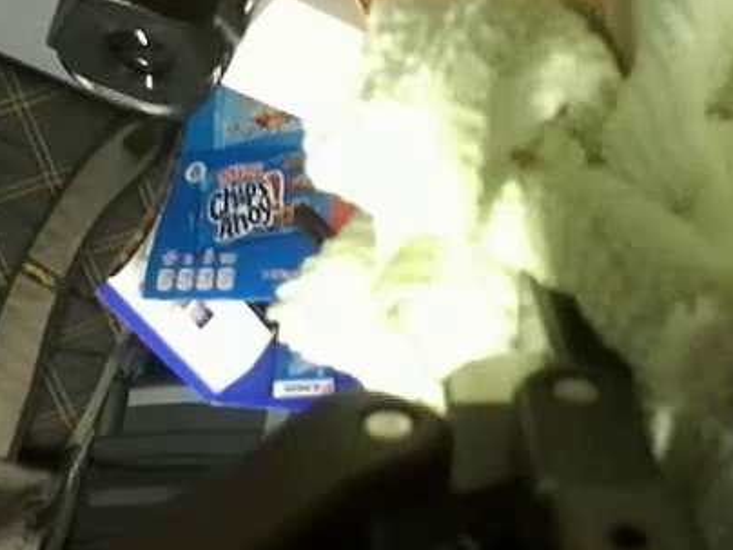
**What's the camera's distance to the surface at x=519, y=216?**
14.8 centimetres.

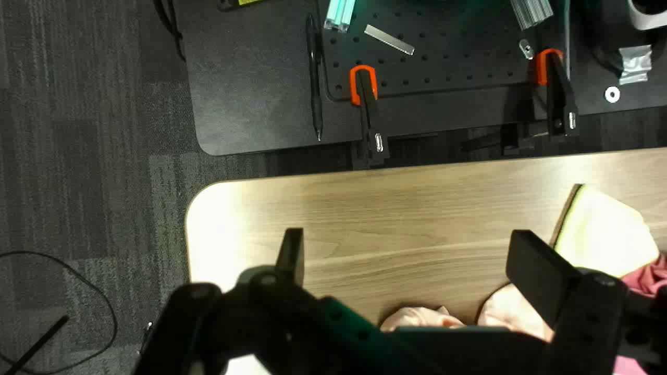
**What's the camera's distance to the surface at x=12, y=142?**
111.2 centimetres.

